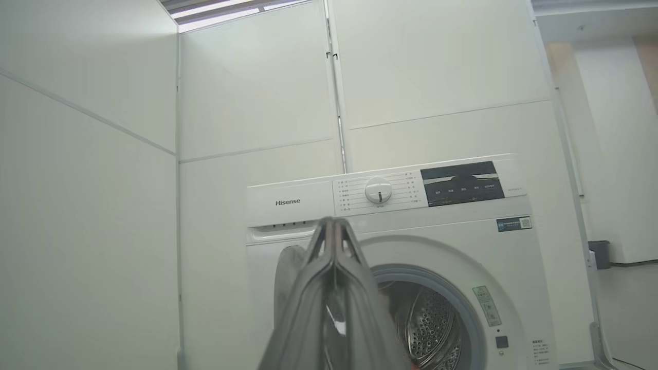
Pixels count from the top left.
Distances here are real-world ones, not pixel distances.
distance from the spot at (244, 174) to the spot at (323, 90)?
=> They're about 475 mm apart.
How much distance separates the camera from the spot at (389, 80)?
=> About 996 mm.
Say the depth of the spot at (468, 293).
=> The depth is 457 mm.
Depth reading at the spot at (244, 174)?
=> The spot at (244, 174) sits about 1046 mm away.
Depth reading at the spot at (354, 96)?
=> Approximately 1012 mm.
